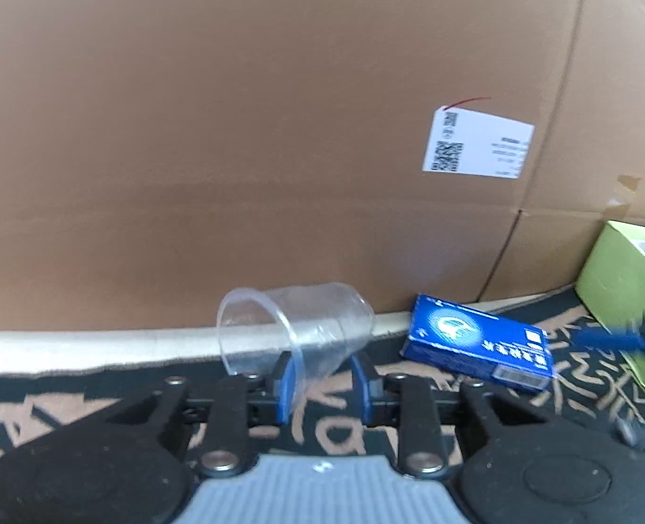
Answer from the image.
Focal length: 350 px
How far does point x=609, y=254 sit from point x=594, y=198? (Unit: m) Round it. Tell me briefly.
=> Going straight from point x=594, y=198 to point x=609, y=254 covers 0.06 metres.
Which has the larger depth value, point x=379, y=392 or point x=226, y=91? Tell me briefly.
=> Checking point x=379, y=392 against point x=226, y=91, the farther from the camera turns out to be point x=226, y=91.
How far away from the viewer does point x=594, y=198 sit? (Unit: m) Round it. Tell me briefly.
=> The distance between the lens and point x=594, y=198 is 0.25 metres.
